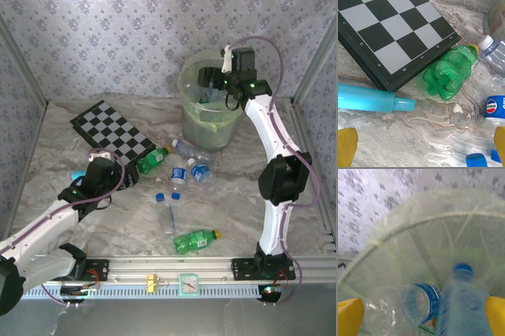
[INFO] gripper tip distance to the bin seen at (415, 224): 10 cm
